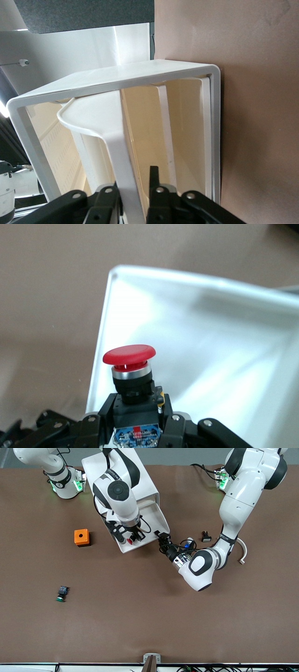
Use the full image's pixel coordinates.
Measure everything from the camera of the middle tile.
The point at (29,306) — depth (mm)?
311
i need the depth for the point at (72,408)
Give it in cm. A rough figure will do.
35
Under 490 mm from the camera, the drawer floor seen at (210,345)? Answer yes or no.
yes
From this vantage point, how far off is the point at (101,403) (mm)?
299
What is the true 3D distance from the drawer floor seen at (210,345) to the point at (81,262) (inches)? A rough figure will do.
10
